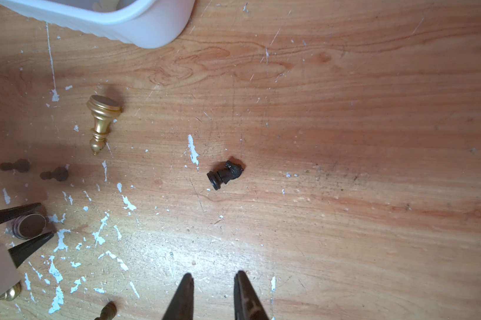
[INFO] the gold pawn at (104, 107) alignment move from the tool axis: Left: 4.1 inches / up: 2.1 inches
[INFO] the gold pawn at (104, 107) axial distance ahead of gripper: 5.0 inches
